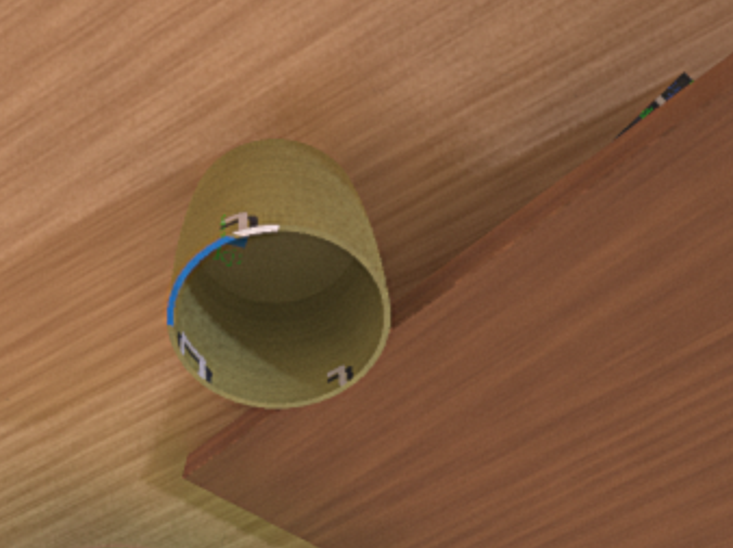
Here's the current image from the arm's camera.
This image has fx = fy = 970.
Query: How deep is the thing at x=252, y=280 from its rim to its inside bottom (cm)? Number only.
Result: 4
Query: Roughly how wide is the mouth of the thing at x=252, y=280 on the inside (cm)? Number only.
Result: 5
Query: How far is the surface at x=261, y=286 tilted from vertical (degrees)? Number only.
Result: 90
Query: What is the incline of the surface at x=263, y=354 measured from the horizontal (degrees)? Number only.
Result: 88
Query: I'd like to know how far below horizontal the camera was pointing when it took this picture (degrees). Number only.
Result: 57
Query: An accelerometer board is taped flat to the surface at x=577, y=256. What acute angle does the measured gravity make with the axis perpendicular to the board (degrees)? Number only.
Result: 15
